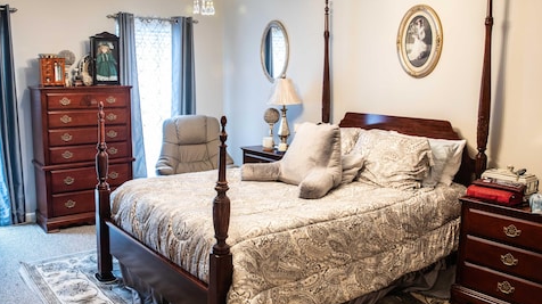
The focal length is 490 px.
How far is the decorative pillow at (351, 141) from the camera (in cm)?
401.2
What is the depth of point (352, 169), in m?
3.547
